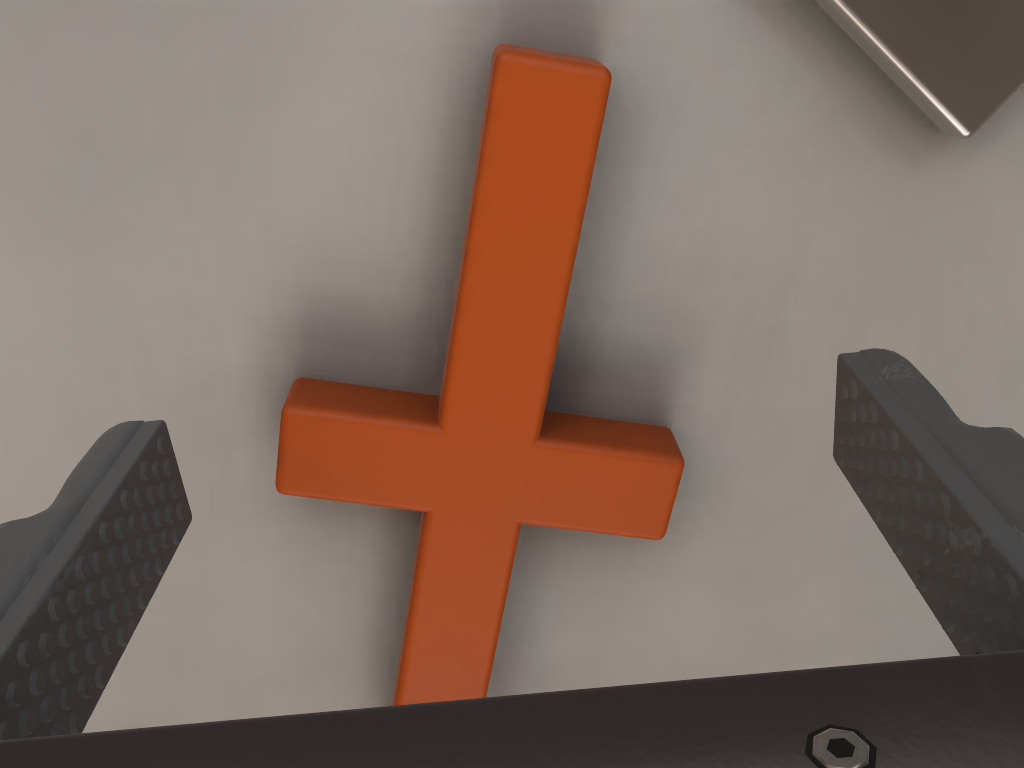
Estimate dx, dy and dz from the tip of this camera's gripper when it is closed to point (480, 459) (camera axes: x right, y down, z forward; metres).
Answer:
(-0.005, 0.006, 0.026)

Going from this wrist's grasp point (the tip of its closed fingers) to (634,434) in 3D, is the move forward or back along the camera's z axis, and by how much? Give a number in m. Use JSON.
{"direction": "forward", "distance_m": 0.035}

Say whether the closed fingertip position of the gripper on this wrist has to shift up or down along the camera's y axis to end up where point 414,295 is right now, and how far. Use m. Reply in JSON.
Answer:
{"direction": "up", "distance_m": 0.027}

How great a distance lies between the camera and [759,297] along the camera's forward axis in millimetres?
195

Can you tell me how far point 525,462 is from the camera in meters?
0.190

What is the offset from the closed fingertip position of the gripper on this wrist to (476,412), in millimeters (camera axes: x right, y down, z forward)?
(-5, -4, 22)

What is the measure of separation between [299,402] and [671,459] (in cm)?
7.4

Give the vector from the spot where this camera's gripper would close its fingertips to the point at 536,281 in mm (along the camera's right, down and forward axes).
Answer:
(6, -28, 12)

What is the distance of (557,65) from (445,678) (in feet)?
0.424

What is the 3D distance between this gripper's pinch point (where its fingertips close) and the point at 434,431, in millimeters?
27

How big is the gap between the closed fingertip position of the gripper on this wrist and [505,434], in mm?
24

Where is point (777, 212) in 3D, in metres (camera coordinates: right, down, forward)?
(0.052, -0.033, 0.188)

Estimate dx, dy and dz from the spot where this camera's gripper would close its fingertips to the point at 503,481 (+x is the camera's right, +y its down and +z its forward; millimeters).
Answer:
(0, 10, 28)

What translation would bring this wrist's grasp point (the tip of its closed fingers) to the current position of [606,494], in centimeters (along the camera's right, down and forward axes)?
(2.0, 1.3, 3.0)

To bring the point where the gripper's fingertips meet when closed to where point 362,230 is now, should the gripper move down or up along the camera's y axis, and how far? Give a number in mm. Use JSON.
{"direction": "up", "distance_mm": 39}

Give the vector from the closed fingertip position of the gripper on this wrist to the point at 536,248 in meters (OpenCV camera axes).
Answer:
(0.006, -0.033, 0.009)

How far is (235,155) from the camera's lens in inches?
7.07

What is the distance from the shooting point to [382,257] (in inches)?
7.43

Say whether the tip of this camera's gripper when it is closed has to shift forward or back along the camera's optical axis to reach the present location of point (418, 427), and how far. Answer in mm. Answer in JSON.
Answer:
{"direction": "forward", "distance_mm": 23}
